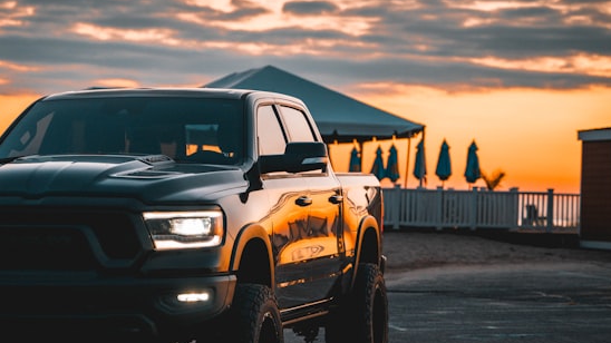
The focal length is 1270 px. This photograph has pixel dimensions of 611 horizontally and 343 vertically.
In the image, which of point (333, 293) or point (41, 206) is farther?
point (333, 293)

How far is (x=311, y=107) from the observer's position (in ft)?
107

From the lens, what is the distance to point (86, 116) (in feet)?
27.7

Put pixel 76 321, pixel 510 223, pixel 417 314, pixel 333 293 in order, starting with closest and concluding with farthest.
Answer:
pixel 76 321
pixel 333 293
pixel 417 314
pixel 510 223

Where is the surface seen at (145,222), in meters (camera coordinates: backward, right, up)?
(-6.75, -0.85, -0.27)

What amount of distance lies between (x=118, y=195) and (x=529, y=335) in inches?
310

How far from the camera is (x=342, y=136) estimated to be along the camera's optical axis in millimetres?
34759

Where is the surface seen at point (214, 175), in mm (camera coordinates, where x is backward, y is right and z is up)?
(-7453, -533, -23)

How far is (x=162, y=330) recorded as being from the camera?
6.68 meters

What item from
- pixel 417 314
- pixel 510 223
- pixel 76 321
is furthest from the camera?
pixel 510 223

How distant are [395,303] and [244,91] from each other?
9651mm

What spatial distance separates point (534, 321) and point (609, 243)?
19299 mm

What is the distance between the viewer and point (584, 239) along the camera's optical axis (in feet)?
115

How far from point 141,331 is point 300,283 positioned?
2096 millimetres

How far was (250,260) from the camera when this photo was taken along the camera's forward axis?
768 centimetres

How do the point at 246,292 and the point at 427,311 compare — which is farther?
the point at 427,311

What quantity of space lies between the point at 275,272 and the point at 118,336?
1.57 m

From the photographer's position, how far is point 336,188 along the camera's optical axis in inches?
377

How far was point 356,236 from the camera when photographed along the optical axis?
396 inches

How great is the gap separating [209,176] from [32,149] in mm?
1519

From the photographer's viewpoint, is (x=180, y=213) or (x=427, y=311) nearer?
(x=180, y=213)

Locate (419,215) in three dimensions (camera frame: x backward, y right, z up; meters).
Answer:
(-37.32, 3.34, -1.29)

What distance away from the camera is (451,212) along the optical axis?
3740 cm
